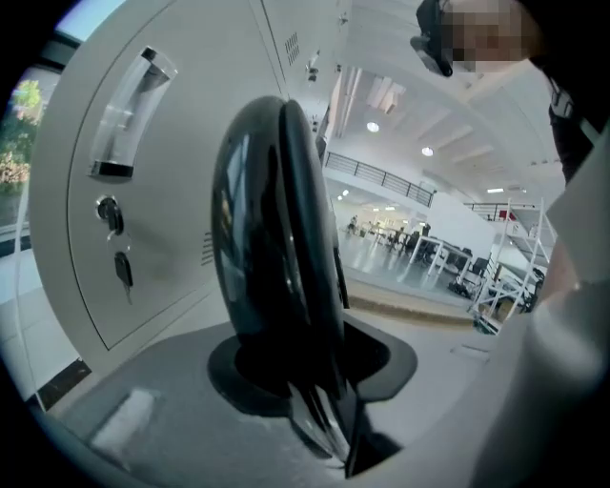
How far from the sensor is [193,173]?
13.5 centimetres

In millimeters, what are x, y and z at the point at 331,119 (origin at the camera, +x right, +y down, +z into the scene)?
(1014, -5100, 4993)

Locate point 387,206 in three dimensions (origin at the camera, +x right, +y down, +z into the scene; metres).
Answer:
(4.011, -1.702, 6.571)

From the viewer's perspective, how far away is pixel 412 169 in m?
5.72

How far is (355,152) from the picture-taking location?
19.807 ft

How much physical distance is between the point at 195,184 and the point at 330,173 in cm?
731.9

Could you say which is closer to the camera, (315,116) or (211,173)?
(211,173)

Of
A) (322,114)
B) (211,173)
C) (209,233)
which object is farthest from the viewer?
(322,114)

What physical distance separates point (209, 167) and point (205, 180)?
0.060 ft

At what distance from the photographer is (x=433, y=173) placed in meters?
5.53

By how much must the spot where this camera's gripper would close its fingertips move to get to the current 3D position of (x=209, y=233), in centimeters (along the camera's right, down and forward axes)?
(-16.1, -6.5, 9.0)

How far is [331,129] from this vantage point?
5493 millimetres

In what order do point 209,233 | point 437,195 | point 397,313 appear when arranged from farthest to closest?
1. point 437,195
2. point 397,313
3. point 209,233

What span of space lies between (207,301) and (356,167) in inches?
298.18

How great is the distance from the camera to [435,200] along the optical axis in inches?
215.59

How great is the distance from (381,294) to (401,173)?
719.9 centimetres

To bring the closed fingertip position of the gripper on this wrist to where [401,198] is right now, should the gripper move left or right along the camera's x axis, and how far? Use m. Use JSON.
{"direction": "right", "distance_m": 4.715}

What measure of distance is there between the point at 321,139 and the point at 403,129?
21.128ft

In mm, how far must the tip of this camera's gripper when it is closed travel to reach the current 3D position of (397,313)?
1306

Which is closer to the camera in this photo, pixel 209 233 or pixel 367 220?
pixel 209 233

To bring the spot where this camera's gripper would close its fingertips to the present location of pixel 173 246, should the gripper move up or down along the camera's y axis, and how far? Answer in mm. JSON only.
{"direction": "up", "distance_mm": 46}

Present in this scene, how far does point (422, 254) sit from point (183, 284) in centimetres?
491.3

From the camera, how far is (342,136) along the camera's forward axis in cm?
588.9

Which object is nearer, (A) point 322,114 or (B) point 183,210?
(B) point 183,210

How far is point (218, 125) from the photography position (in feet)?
0.45

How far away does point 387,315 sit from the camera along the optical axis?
3.372 ft

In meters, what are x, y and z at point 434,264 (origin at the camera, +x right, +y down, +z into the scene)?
(2.670, 0.510, 2.436)
